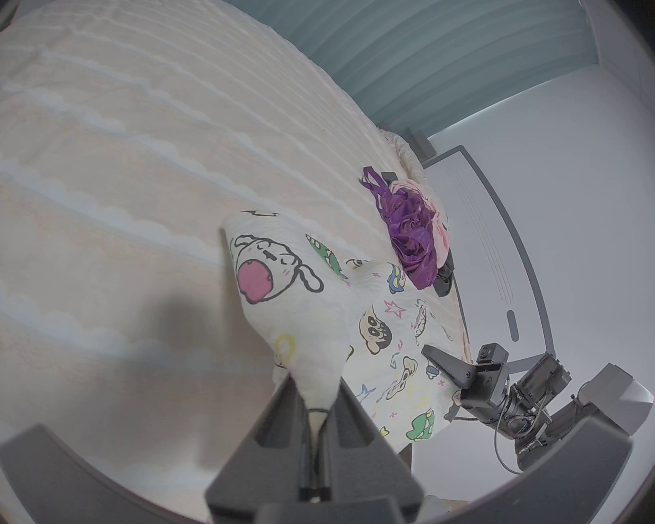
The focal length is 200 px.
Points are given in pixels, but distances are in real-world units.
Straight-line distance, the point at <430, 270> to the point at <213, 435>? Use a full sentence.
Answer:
In the real scene, the point at <430, 270> and the point at <213, 435> are separated by 47.3 cm, point to point.
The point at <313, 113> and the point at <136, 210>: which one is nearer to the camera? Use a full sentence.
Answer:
Weighing the point at <313, 113> against the point at <136, 210> for camera distance, the nearer is the point at <136, 210>.
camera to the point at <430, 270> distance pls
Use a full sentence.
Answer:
The distance from the camera to the point at <430, 270> is 43.3 cm.
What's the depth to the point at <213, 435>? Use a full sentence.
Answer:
The point at <213, 435> appears at a camera distance of 8.7 cm.
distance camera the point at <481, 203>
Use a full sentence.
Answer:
The photo places the point at <481, 203> at a depth of 103.5 cm.
